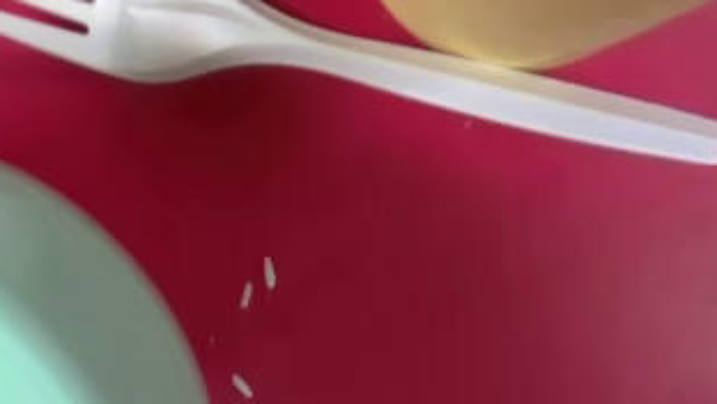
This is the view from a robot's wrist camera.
| the point at [74, 260] or the point at [554, 60] in front | The point at [74, 260] |
| the point at [610, 223] camera depth | 0.182 metres |
| the point at [412, 386] observed depth | 0.173 metres |
